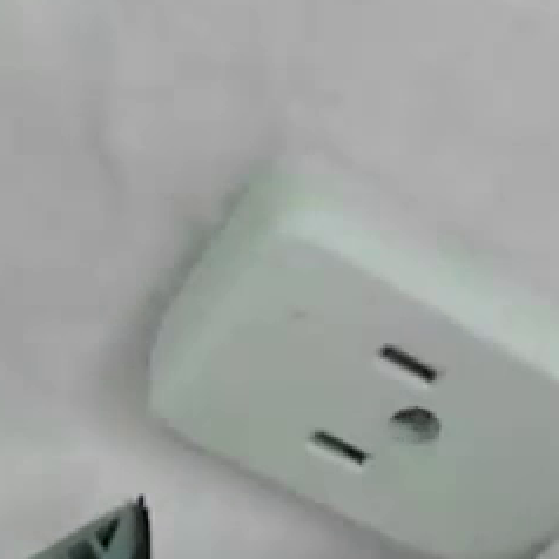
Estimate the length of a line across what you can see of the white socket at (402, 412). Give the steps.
Physical size ≈ 3.5 cm
Opposite edges: (341, 515), (485, 273)
Apparent size = √((485 - 341)² + (515 - 273)²) = 282 px
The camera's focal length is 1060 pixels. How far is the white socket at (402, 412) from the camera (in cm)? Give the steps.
Distance from the camera = focal length × physical size / apparent size = 1060 × 3.5 / 282 = 13.2 cm
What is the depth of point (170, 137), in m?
0.115
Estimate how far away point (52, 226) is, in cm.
12.0
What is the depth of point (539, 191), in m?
0.117
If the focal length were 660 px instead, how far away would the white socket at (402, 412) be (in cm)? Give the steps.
Distance from the camera = focal length × physical size / apparent size = 660 × 3.5 / 282 = 8.2 cm
